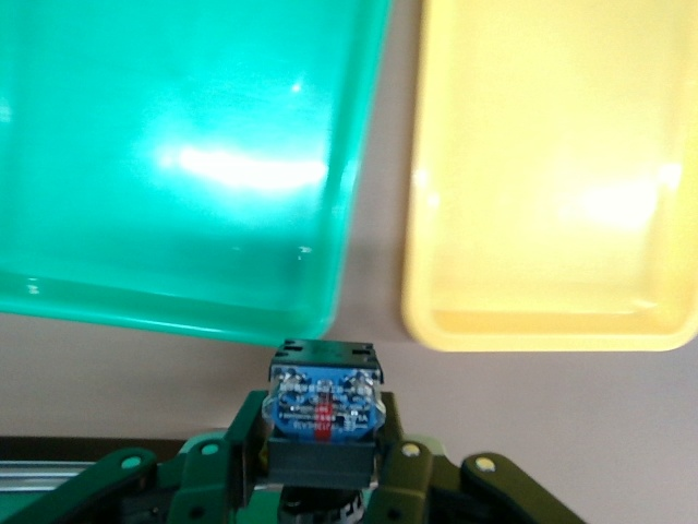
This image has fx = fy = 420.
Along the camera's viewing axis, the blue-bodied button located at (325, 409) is 0.12 m out.
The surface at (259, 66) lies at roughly 0.29 m from the camera.
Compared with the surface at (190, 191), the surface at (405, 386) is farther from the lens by 0.05 m.
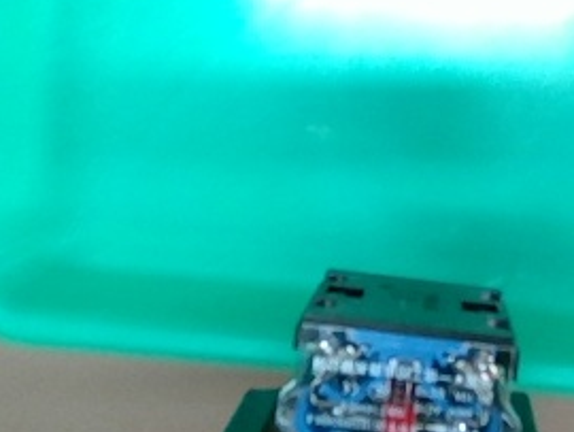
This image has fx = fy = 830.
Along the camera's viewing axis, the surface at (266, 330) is 0.27 m out.
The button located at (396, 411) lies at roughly 0.13 m from the camera.
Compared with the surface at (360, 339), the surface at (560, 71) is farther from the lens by 0.13 m.
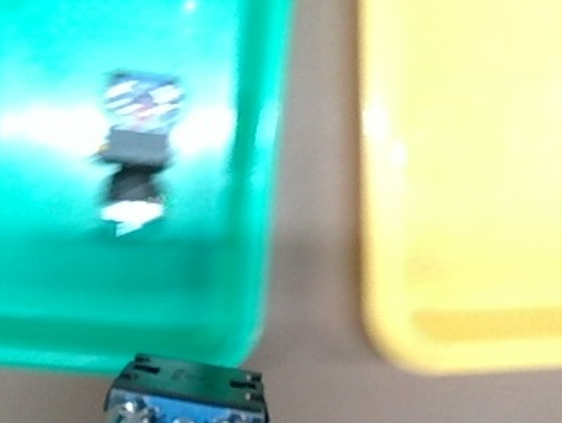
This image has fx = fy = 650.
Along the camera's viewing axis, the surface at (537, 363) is 0.33 m out.
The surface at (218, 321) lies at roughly 0.32 m from the camera.
